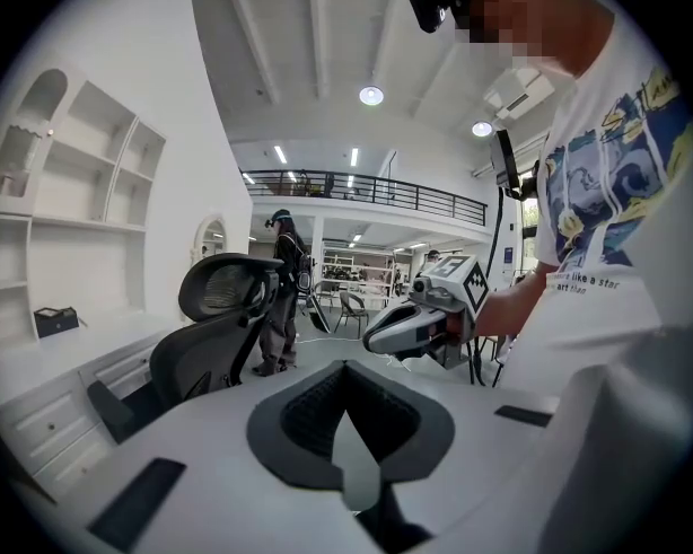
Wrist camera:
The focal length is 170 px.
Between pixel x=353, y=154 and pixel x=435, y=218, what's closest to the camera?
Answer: Pixel x=435, y=218.
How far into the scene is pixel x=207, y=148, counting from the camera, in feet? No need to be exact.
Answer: Approx. 4 feet.
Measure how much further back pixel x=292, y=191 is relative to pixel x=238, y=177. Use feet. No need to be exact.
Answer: Approx. 8 feet.
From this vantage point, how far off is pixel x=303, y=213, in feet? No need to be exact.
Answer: Approx. 14 feet.
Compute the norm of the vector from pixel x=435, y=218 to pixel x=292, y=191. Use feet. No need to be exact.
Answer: Approx. 13 feet.
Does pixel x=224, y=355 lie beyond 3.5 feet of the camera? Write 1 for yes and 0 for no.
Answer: 0
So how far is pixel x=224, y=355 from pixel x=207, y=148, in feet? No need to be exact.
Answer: Approx. 7 feet.
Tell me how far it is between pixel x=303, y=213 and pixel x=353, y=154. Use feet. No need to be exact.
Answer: Approx. 11 feet.
